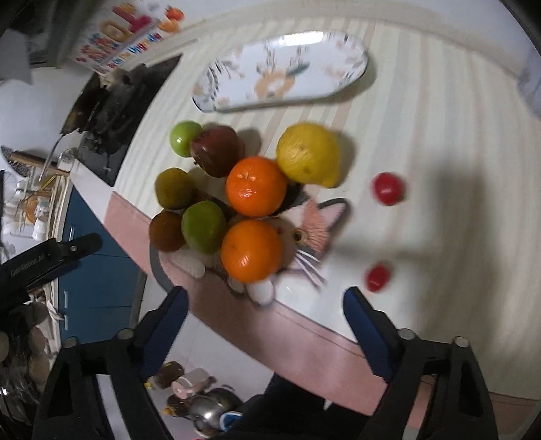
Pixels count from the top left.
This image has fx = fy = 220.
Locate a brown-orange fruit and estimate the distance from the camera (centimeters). <166, 232>, 25.8 cm
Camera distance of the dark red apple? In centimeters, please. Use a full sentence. The camera sees the dark red apple at a depth of 23.5 cm.
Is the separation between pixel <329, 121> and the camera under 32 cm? yes
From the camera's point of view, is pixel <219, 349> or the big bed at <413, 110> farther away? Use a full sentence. I can't tell, because I don't see any big bed.
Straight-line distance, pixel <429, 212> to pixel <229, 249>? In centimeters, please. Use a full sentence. A string stretched from pixel <429, 212> to pixel <229, 249> would measure 20.5 cm.
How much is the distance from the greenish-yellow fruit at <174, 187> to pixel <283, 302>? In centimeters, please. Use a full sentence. The 3D distance between the greenish-yellow fruit at <174, 187> and pixel <283, 302> comes to 19.4 cm.
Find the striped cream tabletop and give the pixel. <426, 131>
